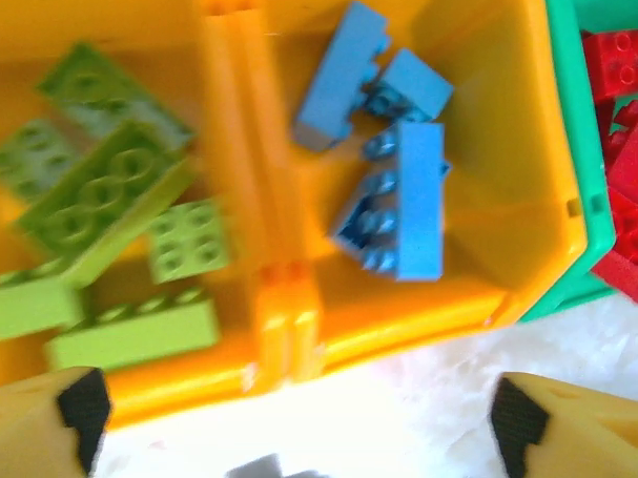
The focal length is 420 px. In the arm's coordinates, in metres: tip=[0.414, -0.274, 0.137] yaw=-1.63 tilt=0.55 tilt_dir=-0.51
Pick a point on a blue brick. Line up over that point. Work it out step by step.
Blue brick: at (403, 228)
Spot straight below the gripper: (260, 344)
Offset right in the picture ≈ 0.059 m
Offset up in the picture ≈ 0.042 m
Picture right, in the arm's axes = (cos(yaw), sin(yaw)) = (cos(-1.63), sin(-1.63)) = (-0.059, -0.998)
Picture up, in the arm's axes = (-sin(yaw), cos(yaw)) = (0.998, -0.059)
Move = offset right * picture right + offset up * picture up = 0.059 * (-0.059, -0.998) + 0.042 * (0.998, -0.059) = (0.038, -0.061) m
Goal = tip + move = (0.414, -0.274) + (0.038, -0.061) = (0.452, -0.335) m
Distance to move = sqrt(0.038^2 + (-0.061)^2) = 0.072 m
Lined up before moving (within 0.02 m)? 0.072 >= 0.02, so no
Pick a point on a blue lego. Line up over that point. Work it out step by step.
Blue lego: at (335, 97)
Spot straight below the gripper: (260, 344)
Offset right in the picture ≈ 0.039 m
Offset up in the picture ≈ 0.101 m
Picture right, in the arm's axes = (cos(yaw), sin(yaw)) = (cos(-1.63), sin(-1.63)) = (-0.059, -0.998)
Picture up, in the arm's axes = (-sin(yaw), cos(yaw)) = (0.998, -0.059)
Move = offset right * picture right + offset up * picture up = 0.039 * (-0.059, -0.998) + 0.101 * (0.998, -0.059) = (0.098, -0.045) m
Goal = tip + move = (0.414, -0.274) + (0.098, -0.045) = (0.512, -0.319) m
Distance to move = sqrt(0.098^2 + (-0.045)^2) = 0.108 m
Lined up before moving (within 0.02 m)? 0.108 >= 0.02, so no
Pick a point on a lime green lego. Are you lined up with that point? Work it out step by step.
Lime green lego: at (87, 86)
Spot straight below the gripper: (260, 344)
Offset right in the picture ≈ -0.068 m
Offset up in the picture ≈ 0.105 m
Picture right, in the arm's axes = (cos(yaw), sin(yaw)) = (cos(-1.63), sin(-1.63)) = (-0.059, -0.998)
Picture up, in the arm's axes = (-sin(yaw), cos(yaw)) = (0.998, -0.059)
Move = offset right * picture right + offset up * picture up = -0.068 * (-0.059, -0.998) + 0.105 * (0.998, -0.059) = (0.109, 0.062) m
Goal = tip + move = (0.414, -0.274) + (0.109, 0.062) = (0.523, -0.212) m
Distance to move = sqrt(0.109^2 + 0.062^2) = 0.125 m
Lined up (within 0.02 m)? 0.125 >= 0.02, so no
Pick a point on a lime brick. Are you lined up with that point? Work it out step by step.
Lime brick: at (188, 246)
Spot straight below the gripper: (260, 344)
Offset right in the picture ≈ -0.024 m
Offset up in the picture ≈ 0.035 m
Picture right, in the arm's axes = (cos(yaw), sin(yaw)) = (cos(-1.63), sin(-1.63)) = (-0.059, -0.998)
Picture up, in the arm's axes = (-sin(yaw), cos(yaw)) = (0.998, -0.059)
Move = offset right * picture right + offset up * picture up = -0.024 * (-0.059, -0.998) + 0.035 * (0.998, -0.059) = (0.036, 0.022) m
Goal = tip + move = (0.414, -0.274) + (0.036, 0.022) = (0.450, -0.252) m
Distance to move = sqrt(0.036^2 + 0.022^2) = 0.042 m
Lined up (within 0.02 m)? 0.042 >= 0.02, so no
